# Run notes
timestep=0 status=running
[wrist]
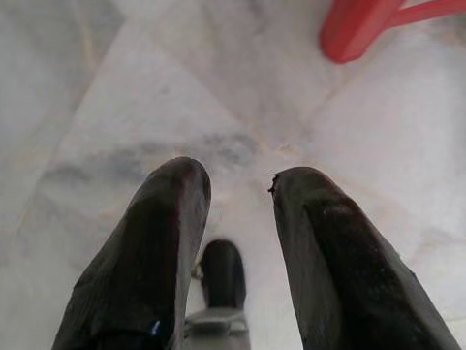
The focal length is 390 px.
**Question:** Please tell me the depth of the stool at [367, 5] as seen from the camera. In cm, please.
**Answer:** The depth is 48.4 centimetres.

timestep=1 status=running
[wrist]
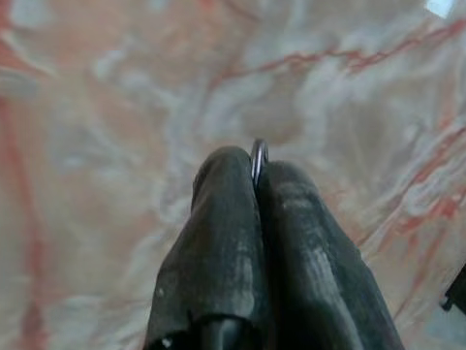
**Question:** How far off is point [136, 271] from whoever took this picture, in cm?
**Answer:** Maybe 30.9 centimetres.

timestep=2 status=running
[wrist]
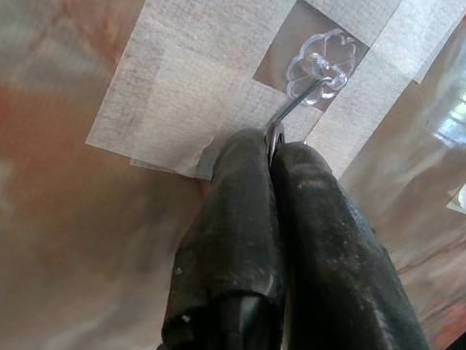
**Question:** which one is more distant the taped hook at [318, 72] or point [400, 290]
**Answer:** I think the taped hook at [318, 72].

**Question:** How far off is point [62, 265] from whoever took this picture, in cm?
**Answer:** Roughly 11.2 centimetres.

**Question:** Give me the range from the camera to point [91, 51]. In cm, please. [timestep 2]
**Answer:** Roughly 7.9 centimetres.

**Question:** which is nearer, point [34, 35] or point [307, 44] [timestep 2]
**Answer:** That's point [34, 35].

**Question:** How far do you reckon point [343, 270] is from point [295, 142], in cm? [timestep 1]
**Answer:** approx 27.7 centimetres

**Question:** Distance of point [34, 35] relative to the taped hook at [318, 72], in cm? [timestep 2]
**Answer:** Straight line: 7.5 centimetres.

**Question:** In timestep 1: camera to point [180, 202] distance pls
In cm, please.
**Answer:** It's about 29.7 centimetres away.

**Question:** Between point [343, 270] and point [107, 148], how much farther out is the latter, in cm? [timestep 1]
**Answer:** Point [107, 148] sits 17.6 centimetres further back.

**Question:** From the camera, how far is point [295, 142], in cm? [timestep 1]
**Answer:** About 33.4 centimetres from the camera.

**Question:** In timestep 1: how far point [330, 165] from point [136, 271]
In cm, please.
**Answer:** That's roughly 20.3 centimetres.

